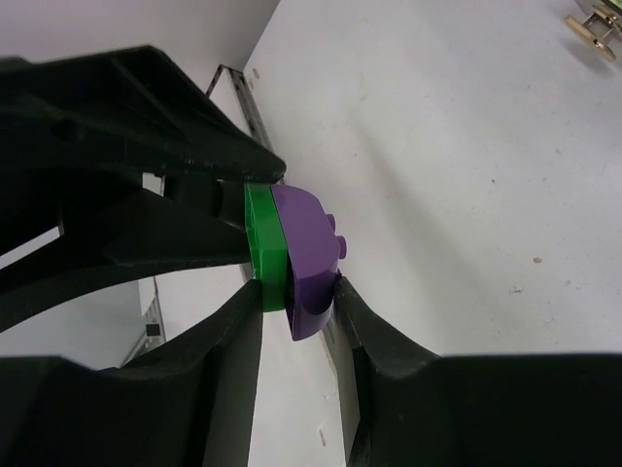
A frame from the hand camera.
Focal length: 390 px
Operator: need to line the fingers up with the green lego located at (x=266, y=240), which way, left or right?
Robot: left
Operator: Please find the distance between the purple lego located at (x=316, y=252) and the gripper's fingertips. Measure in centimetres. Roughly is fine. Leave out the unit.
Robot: 2
